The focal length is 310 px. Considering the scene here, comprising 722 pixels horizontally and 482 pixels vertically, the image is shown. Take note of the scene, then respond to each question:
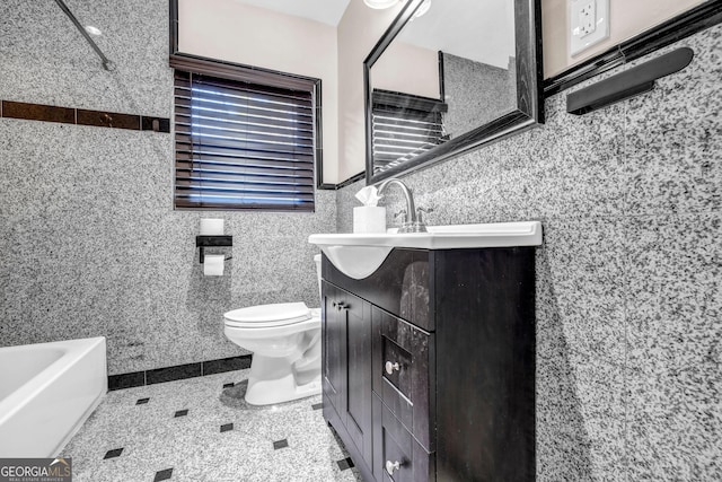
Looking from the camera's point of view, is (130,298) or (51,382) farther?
(130,298)

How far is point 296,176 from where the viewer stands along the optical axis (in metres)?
2.20

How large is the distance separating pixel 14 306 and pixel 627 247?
99.1 inches

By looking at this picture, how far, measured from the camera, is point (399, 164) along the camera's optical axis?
4.83 ft

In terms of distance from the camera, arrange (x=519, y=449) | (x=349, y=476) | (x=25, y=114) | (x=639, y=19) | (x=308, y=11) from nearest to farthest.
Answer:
1. (x=639, y=19)
2. (x=519, y=449)
3. (x=349, y=476)
4. (x=25, y=114)
5. (x=308, y=11)

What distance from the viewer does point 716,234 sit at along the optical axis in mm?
529

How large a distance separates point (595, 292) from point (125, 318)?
85.2 inches

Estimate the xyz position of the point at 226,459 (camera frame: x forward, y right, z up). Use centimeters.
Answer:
(121, -52, -85)

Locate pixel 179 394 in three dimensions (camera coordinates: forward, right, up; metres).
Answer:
(1.72, -1.00, -0.84)

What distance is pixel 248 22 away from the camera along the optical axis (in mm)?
2020

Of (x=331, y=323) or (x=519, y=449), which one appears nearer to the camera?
(x=519, y=449)

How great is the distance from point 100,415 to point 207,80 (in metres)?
1.92

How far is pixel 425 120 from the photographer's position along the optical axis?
1306mm

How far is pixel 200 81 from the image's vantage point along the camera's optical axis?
194 cm

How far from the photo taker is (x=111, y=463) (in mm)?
1197

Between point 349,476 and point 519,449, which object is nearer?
point 519,449

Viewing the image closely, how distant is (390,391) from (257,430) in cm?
91

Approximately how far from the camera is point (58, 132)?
1.64 m

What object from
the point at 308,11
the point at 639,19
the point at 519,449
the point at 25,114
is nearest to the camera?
the point at 639,19

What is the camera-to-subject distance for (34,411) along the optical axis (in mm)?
1062

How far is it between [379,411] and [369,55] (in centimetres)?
173

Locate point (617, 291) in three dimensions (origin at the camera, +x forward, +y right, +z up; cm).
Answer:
(66, 54, -11)

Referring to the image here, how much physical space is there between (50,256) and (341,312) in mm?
1634
